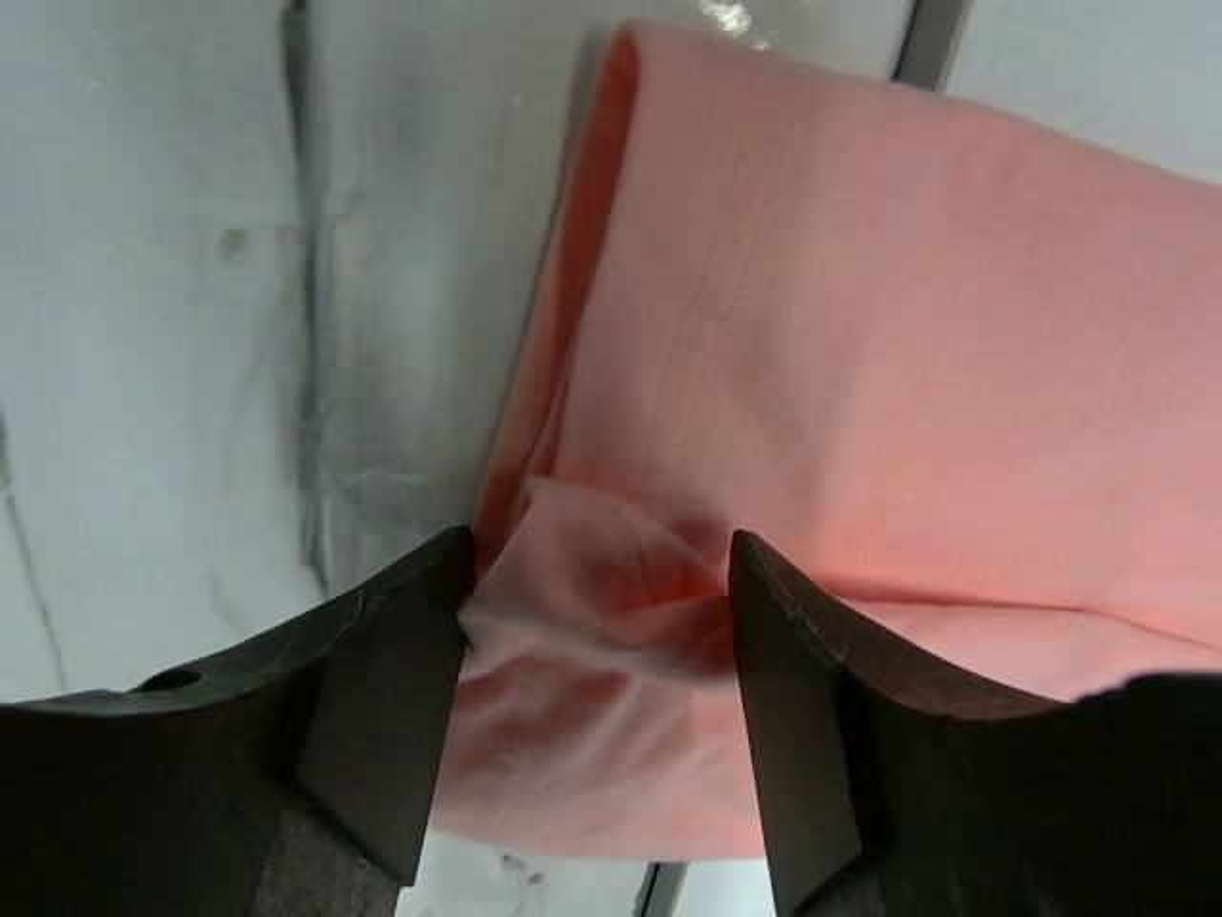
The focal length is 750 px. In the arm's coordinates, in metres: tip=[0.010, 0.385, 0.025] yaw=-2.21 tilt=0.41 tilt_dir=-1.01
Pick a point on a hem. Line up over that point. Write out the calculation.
Hem: pixel (611, 612)
Spot straight below the gripper: (599, 547)
Gap right in the picture ≈ 0.001 m
Gap up in the picture ≈ -0.009 m
Picture right, in the arm's axes = (cos(yaw), sin(yaw)) = (cos(-2.21), sin(-2.21)) = (-0.597, -0.803)
Picture up, in the arm's axes = (-sin(yaw), cos(yaw)) = (0.803, -0.597)
Move = gap right · picture right + gap up · picture up = 0.001 · (-0.597, -0.803) + (-0.009) · (0.803, -0.597) = (-0.008, 0.005) m
Goal = tip + move = (0.010, 0.385) + (-0.008, 0.005) = (0.002, 0.390) m
Length of the move = √((-0.008)² + 0.005²) = 0.009 m
Already lined up (within 0.02 m)? 0.009 < 0.02, so yes
